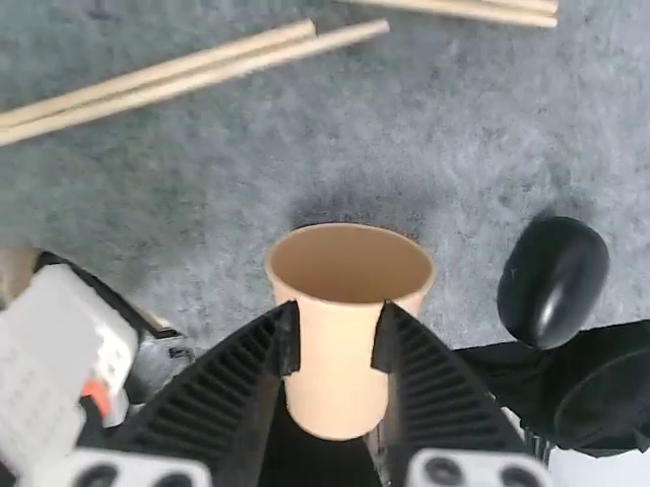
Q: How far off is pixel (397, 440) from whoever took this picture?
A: Approximately 83 mm.
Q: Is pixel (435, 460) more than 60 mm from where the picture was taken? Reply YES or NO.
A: YES
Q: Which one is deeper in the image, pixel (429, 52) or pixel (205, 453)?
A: It's pixel (429, 52).
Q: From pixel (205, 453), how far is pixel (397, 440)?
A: My estimate is 34 mm.
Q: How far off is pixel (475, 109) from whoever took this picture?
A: It's about 230 mm away.
